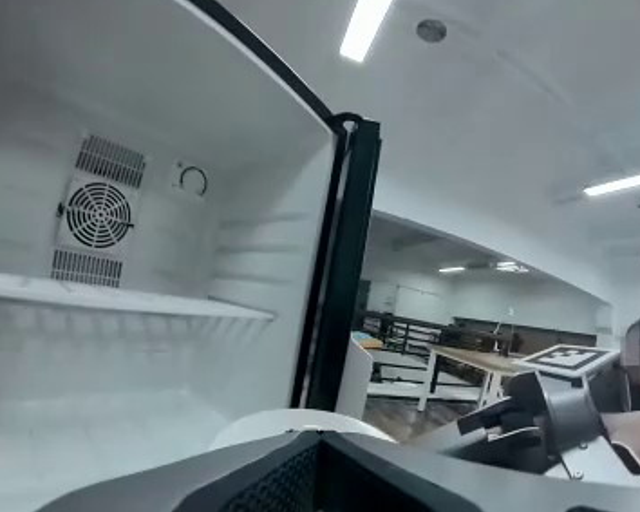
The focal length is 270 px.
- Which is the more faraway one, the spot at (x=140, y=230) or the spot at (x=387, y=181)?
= spot at (x=387, y=181)
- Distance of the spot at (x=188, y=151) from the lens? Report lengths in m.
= 0.39
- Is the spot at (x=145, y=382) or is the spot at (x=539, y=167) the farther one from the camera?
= spot at (x=539, y=167)
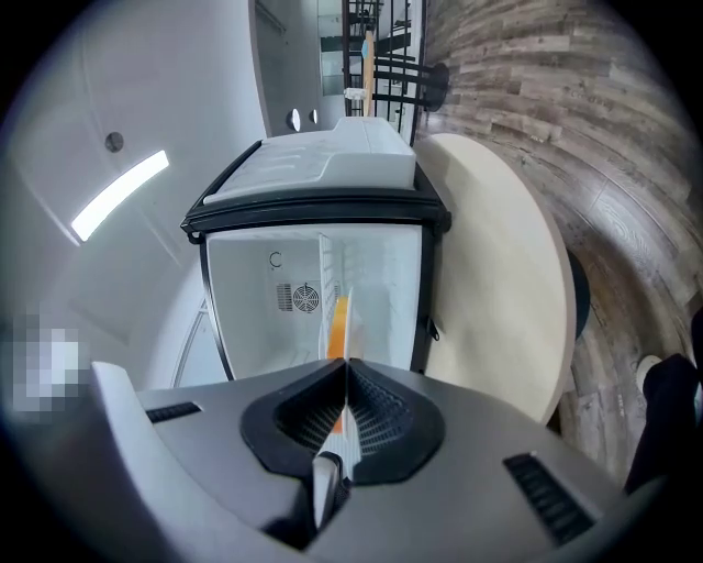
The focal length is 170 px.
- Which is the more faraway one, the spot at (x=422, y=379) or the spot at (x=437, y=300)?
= spot at (x=437, y=300)
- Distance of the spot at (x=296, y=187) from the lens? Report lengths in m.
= 0.23
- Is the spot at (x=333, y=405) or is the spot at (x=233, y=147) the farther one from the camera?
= spot at (x=233, y=147)
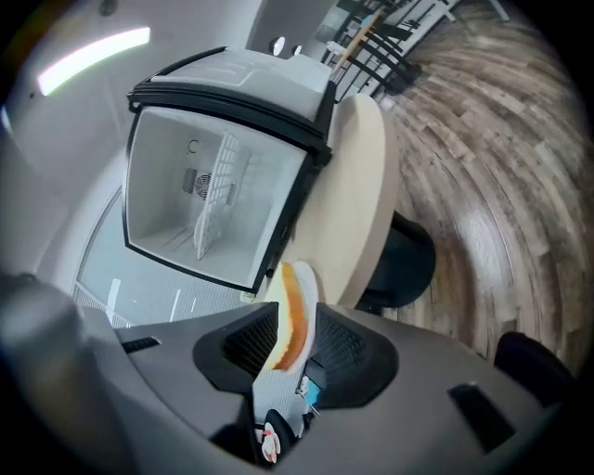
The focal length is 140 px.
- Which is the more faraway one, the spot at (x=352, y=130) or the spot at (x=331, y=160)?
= spot at (x=331, y=160)
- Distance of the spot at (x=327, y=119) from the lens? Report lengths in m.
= 0.23
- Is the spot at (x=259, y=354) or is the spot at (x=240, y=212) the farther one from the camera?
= spot at (x=240, y=212)
